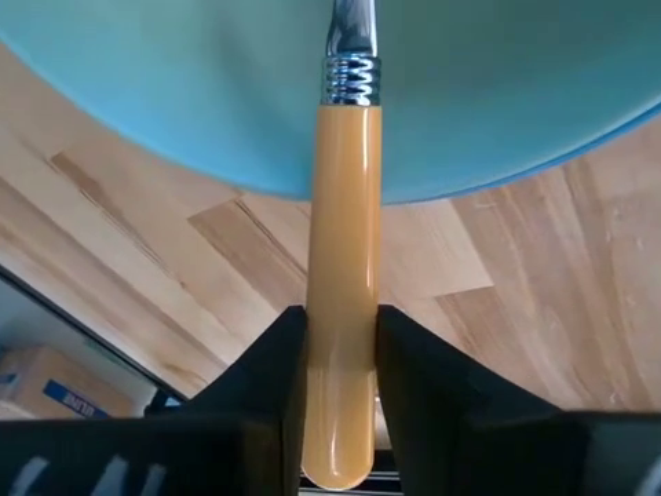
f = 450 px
Of point (255, 387) and point (208, 367), the camera is farther from point (208, 367).
The additional distance from the camera to point (54, 374), beyond point (486, 31), is 1922 mm.
The camera sees point (247, 338) at a depth of 319 mm.
